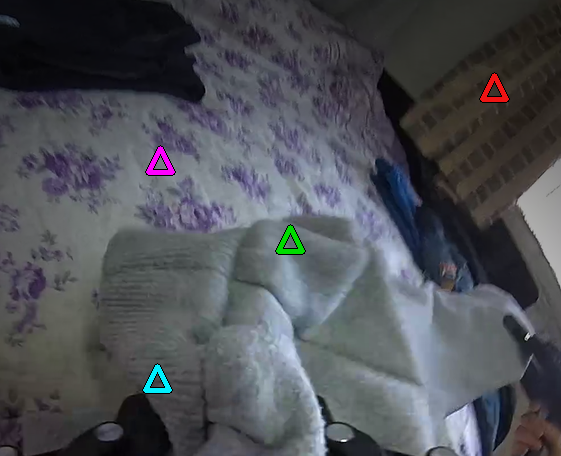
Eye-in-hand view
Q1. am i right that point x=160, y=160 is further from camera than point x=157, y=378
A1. yep

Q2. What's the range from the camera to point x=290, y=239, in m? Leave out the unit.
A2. 0.115

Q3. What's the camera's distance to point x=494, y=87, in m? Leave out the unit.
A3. 0.669

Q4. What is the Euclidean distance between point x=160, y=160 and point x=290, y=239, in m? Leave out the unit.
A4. 0.162

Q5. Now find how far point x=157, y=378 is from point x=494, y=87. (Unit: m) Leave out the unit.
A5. 0.890

